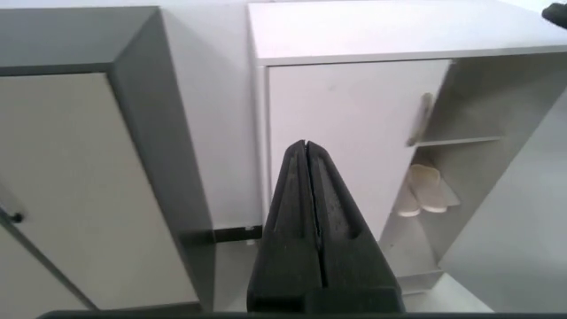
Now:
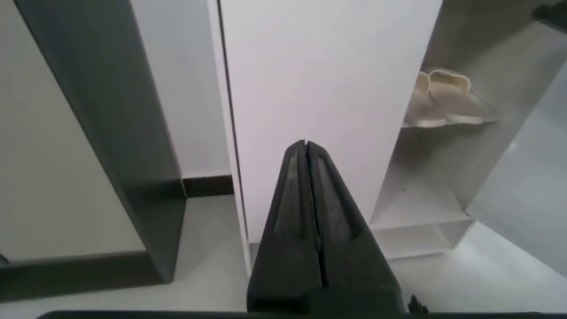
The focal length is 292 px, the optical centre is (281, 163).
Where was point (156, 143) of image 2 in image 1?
[201, 215]
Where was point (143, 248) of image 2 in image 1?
[195, 298]
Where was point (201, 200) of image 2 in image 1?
[228, 245]
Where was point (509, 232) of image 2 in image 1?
[468, 285]
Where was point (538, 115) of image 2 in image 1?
[482, 214]
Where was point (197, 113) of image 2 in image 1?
[229, 186]
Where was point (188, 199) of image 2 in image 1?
[217, 244]
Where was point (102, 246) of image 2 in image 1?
[168, 300]
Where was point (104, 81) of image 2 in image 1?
[180, 198]
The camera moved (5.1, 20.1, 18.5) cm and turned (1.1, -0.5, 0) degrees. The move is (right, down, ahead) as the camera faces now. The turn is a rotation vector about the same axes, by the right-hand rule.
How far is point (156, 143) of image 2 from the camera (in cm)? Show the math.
Match in image 1: (201, 215)
Lens distortion: small
Corrected for the turn = (201, 215) rotated by (-1.1, 0.5, 0) degrees = (203, 221)
Disparity in y = 221 − 143 = 78 px
Pixels from centre = 221 − 163 = 58 px
Depth = (focal length × move down − pixels from centre × move ahead) / disparity = (292 × 20.1 − 58 × 18.5) / 78 = (5869.2 − 1073) / 78 = 4796.2 / 78 = 61.5 cm
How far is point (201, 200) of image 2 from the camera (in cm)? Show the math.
Match in image 1: (228, 245)
Lens distortion: small
Corrected for the turn = (228, 245) rotated by (-1.1, 0.5, 0) degrees = (230, 251)
Disparity in y = 251 − 200 = 51 px
Pixels from centre = 251 − 163 = 88 px
Depth = (focal length × move down − pixels from centre × move ahead) / disparity = (292 × 20.1 − 88 × 18.5) / 51 = (5869.2 − 1628) / 51 = 4241.2 / 51 = 83.2 cm
